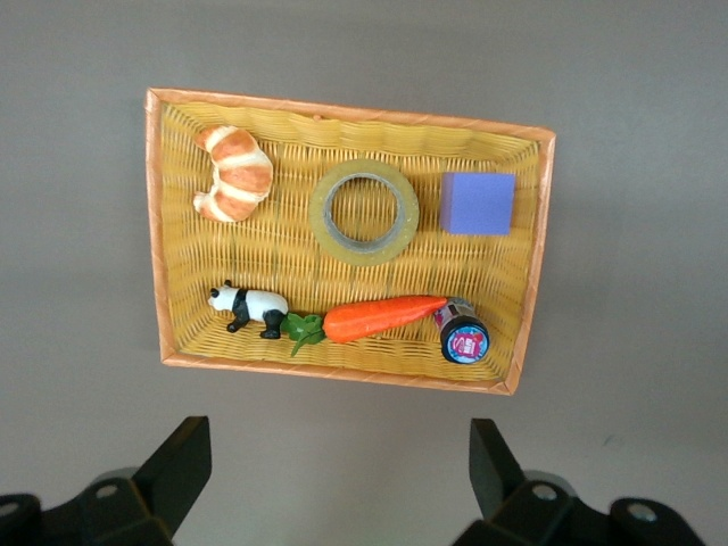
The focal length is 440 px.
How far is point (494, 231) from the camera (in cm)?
44.2
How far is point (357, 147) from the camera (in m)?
0.476
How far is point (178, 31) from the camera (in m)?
0.456
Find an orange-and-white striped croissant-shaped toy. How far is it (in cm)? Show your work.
Position in the image: (243, 170)
Edge pixels: (231, 221), (235, 128)
Apparent size = √((235 − 231)² + (221 − 128)²) = 93 px
Real size ≈ 9.4 cm
Depth = focal length × real size / apparent size = 440 × 9.4 / 93 = 44.5 cm
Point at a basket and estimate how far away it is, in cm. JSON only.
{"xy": [271, 253], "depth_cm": 50.9}
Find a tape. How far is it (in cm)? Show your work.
Position in the image: (357, 253)
Edge pixels: (308, 212), (419, 212)
Apparent size = 419 − 308 = 111 px
Real size ≈ 11.3 cm
Depth = focal length × real size / apparent size = 440 × 11.3 / 111 = 44.8 cm
